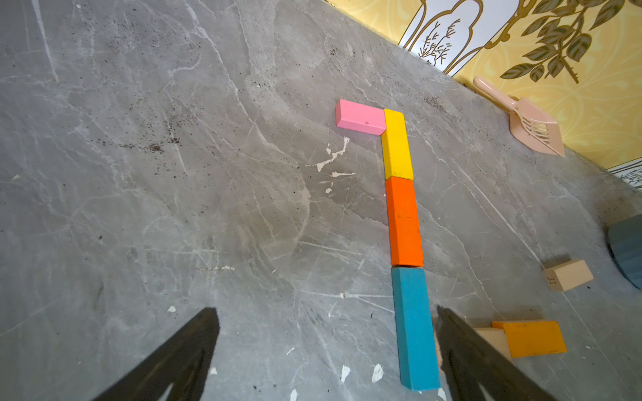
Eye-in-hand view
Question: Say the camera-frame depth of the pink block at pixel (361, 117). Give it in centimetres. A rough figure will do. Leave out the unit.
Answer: 27

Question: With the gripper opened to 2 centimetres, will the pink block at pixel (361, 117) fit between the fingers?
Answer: Nope

